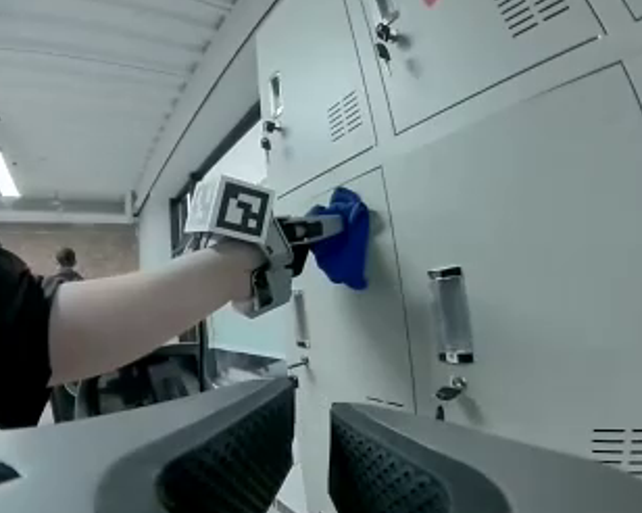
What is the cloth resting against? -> The cloth is against a locker door, held by the gripper device on the person's arm.
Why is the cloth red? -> It isn't red; it's blue.
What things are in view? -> Pale metal lockers with keys, a blue cloth, an arm with a gripper device bearing a square marker, and dark gripper jaws up close.
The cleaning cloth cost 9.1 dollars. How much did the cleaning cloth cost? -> 9.1 dollars
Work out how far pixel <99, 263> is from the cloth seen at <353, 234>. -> Around 396.2 cm.
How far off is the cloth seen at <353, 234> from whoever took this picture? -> Around 43.1 cm.
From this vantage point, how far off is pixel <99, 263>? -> Around 332.6 cm.
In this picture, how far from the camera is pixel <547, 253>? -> Around 25.8 cm.
